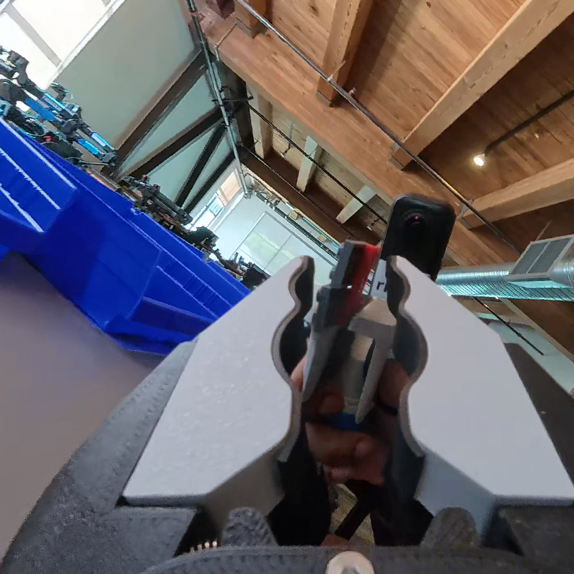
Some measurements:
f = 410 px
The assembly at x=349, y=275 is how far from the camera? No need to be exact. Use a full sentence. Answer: In this image, the depth of the assembly at x=349, y=275 is roughly 141 mm.
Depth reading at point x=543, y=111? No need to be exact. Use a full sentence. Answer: Relative to the camera, point x=543, y=111 sits at a depth of 3104 mm.
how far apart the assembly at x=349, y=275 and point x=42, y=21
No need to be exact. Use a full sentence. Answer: Point x=42, y=21 lies at a distance from the assembly at x=349, y=275 of about 4586 mm.
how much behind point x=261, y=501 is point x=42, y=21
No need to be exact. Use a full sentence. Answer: Depth-wise, point x=42, y=21 exceeds point x=261, y=501 by 3672 mm.
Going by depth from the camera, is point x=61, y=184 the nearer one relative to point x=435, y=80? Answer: Yep
